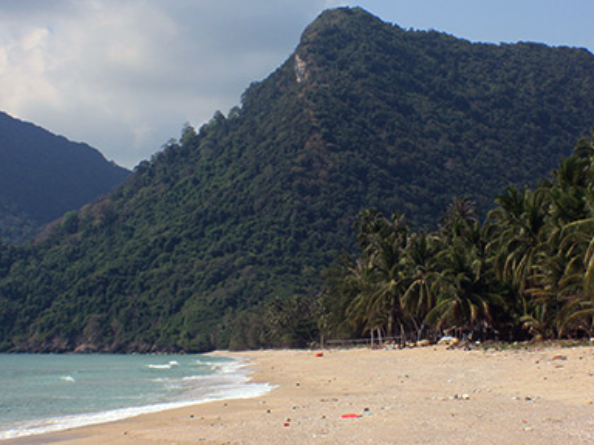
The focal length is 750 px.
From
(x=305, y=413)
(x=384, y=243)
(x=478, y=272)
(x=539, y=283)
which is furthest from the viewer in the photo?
(x=384, y=243)

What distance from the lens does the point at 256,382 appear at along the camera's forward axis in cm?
3464

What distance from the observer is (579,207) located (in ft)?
130

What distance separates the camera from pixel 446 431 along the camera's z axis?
12.1m

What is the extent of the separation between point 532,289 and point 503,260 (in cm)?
681

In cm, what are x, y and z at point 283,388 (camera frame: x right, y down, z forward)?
(-44, 612, 2790)

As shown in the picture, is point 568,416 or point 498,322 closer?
point 568,416

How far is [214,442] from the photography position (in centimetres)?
1283

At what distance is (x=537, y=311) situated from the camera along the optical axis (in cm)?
4857

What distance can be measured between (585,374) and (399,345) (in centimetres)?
5089

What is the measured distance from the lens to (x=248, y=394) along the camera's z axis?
25.8 metres

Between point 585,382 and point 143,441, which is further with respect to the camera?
point 585,382

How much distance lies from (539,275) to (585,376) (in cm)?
2591

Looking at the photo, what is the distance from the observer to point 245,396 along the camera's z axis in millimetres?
24956

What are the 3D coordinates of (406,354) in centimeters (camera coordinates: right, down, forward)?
(755, 911, 5126)

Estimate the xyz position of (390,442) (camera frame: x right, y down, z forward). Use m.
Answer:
(1.42, 3.33, 11.30)

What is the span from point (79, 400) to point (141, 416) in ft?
31.5

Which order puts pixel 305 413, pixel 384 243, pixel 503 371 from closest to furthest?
pixel 305 413
pixel 503 371
pixel 384 243

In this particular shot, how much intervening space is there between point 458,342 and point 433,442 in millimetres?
47802

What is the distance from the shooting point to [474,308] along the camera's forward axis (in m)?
53.3

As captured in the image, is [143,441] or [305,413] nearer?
[143,441]

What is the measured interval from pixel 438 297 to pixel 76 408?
39.9m

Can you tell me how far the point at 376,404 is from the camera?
59.4ft
